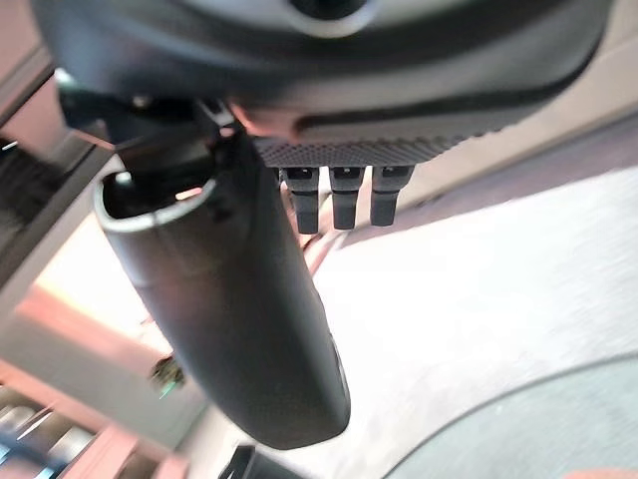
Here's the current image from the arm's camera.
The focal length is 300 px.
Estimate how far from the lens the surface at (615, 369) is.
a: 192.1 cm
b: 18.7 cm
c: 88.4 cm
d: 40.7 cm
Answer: b: 18.7 cm
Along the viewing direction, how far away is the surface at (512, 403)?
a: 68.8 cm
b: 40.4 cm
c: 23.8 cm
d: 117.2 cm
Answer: c: 23.8 cm
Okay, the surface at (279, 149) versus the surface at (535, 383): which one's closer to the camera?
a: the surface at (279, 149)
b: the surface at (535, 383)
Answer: a: the surface at (279, 149)
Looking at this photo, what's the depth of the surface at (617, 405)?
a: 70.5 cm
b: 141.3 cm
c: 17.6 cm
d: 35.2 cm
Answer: c: 17.6 cm
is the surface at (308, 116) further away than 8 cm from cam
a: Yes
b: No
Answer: b: No
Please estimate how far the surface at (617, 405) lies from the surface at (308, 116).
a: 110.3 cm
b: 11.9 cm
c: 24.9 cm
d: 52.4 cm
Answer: c: 24.9 cm
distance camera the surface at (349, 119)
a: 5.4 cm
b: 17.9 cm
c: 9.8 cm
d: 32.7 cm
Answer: a: 5.4 cm
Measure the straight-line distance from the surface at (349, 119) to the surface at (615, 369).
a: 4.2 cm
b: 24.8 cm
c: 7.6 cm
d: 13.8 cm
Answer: b: 24.8 cm
